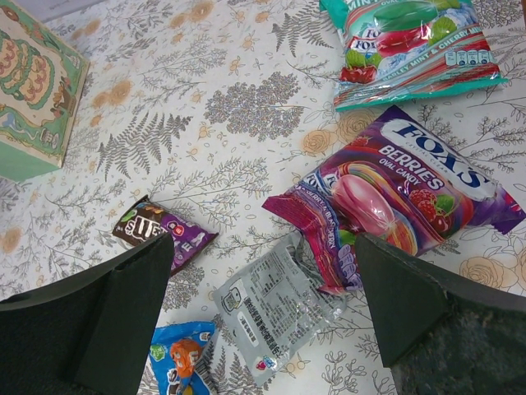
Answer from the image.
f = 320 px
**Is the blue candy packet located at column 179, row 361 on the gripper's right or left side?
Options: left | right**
left

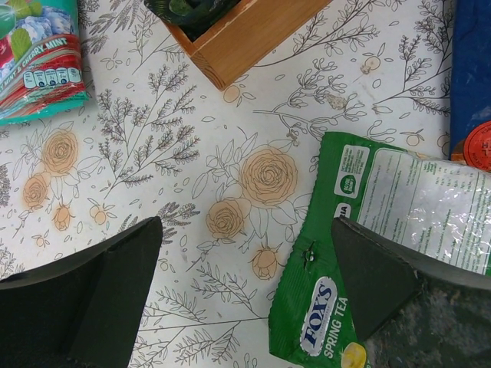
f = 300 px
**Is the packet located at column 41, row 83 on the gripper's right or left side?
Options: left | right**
left

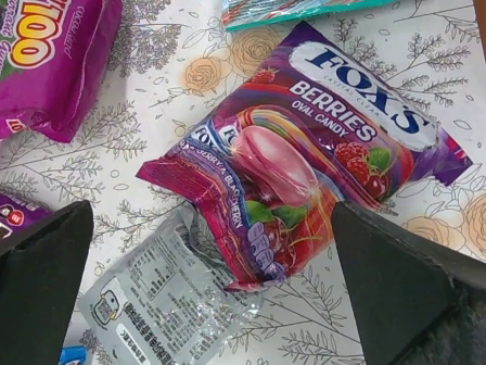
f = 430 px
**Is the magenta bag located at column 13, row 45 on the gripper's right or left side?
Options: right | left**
left

